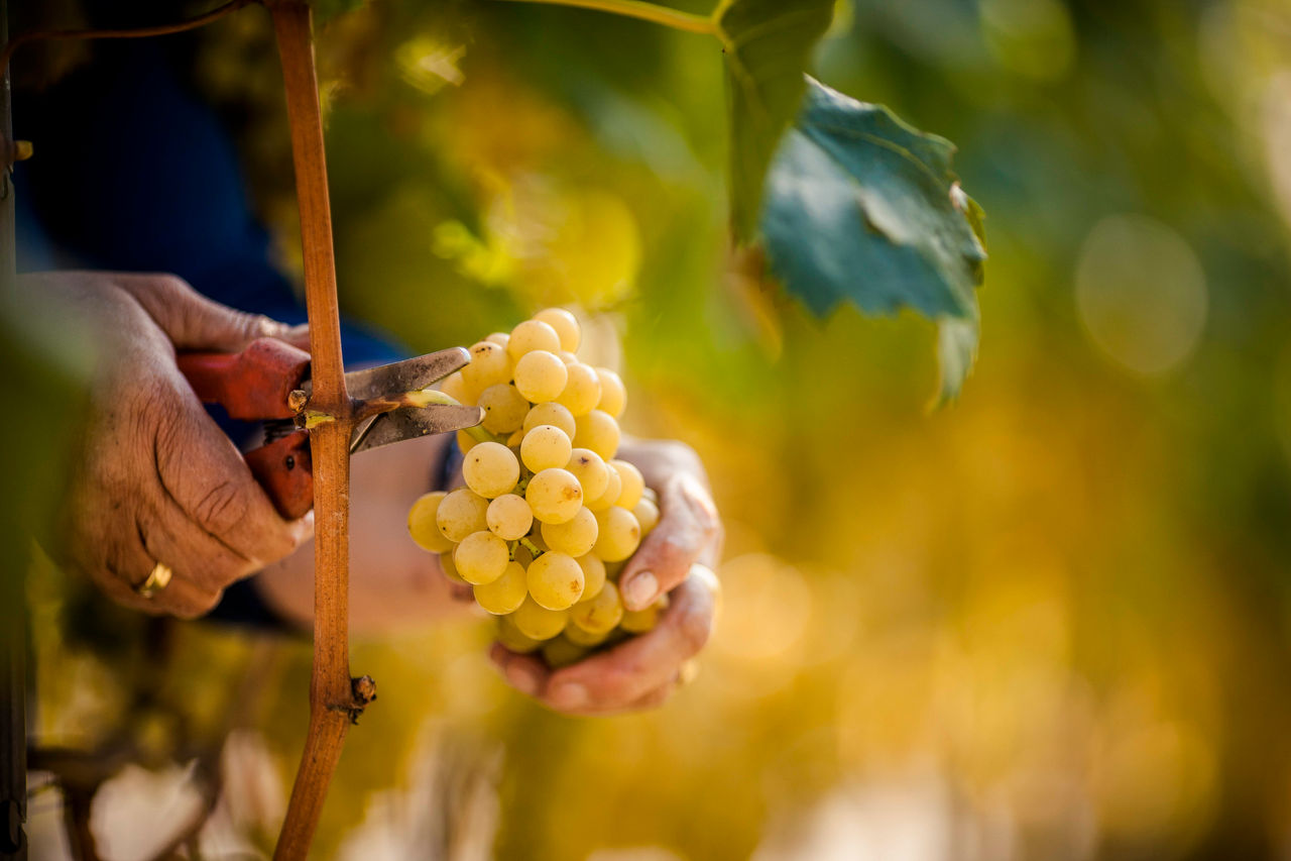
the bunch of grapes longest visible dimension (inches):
5
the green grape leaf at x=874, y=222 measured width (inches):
4
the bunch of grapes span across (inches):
3
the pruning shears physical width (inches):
2
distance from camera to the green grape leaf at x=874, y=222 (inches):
16
